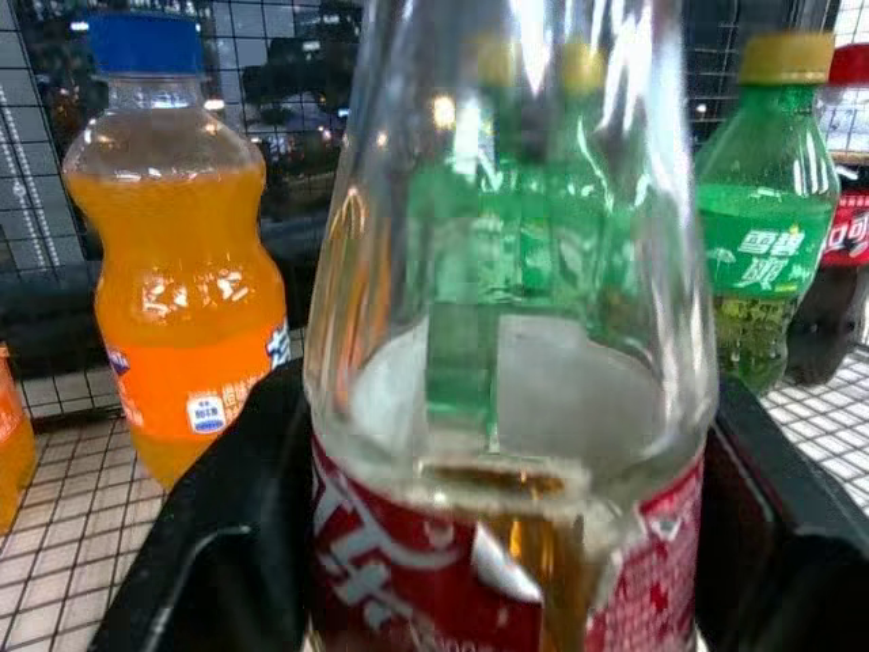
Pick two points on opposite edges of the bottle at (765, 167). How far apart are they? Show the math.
True span ≈ 15.4 cm
Edges: (761, 35), (774, 383)
Apparent span = √((774 - 761)² + (383 - 35)²) = 348 px
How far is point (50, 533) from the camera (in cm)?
19.5
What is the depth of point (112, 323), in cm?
17.7
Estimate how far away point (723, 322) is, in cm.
23.6
